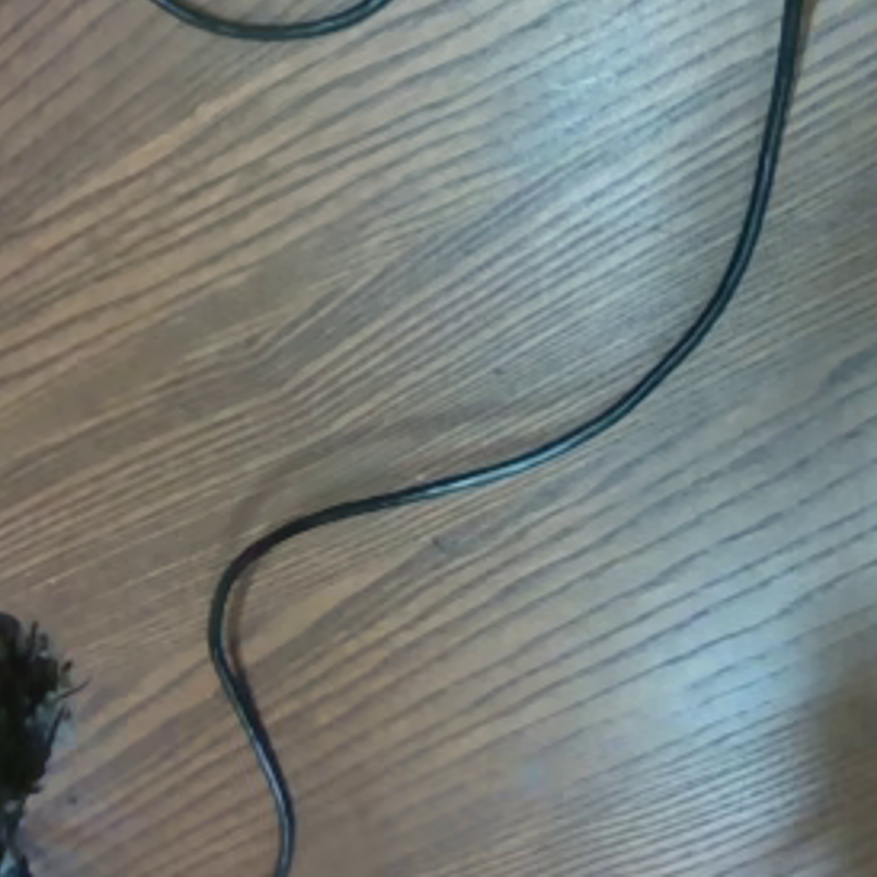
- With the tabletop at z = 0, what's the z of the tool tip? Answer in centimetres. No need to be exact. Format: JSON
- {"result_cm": 23}
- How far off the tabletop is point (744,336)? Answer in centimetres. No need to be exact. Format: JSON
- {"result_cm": 0}
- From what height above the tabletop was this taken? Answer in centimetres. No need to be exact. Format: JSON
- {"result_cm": 32}
